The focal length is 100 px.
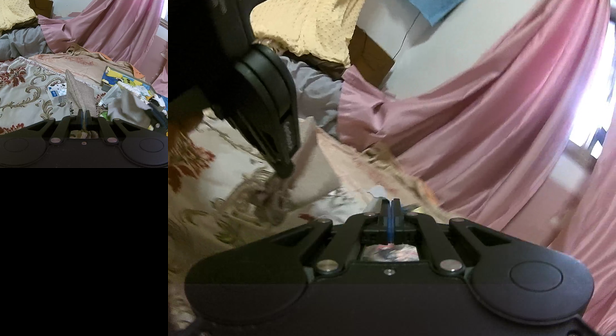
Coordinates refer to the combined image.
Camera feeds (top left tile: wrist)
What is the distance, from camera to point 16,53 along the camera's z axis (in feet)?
1.304

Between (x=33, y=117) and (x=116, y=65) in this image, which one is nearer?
(x=33, y=117)

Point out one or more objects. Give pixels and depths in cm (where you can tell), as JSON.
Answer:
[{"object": "green bag", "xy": [103, 113]}, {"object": "patterned bedspread", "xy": [12, 93], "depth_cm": 26.1}, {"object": "grey cloth", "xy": [128, 107]}, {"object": "colourful box", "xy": [125, 80], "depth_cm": 56.5}, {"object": "beige woven pouch", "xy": [79, 93]}, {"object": "face mask", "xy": [110, 95], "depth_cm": 33.1}]

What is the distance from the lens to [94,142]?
0.184 ft

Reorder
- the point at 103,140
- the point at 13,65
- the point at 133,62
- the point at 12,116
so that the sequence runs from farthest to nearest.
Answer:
1. the point at 133,62
2. the point at 13,65
3. the point at 12,116
4. the point at 103,140

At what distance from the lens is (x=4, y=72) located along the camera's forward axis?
12.76 inches

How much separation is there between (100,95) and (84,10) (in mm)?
625

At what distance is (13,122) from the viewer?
0.190 metres

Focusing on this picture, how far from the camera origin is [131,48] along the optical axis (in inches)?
27.01

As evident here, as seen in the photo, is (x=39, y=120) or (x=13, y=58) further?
(x=13, y=58)

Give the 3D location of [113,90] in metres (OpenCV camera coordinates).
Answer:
(0.103, 0.021, 0.324)

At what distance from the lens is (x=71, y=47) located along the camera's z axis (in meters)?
0.657

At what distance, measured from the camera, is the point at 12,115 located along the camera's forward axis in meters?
0.204

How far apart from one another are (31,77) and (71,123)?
0.338 metres

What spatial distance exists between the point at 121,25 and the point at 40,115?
2.578 feet

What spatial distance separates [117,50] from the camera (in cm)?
68.2

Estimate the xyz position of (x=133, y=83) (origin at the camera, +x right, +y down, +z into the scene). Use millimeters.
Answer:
(318, -6, 561)

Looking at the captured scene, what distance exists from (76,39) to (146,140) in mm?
664
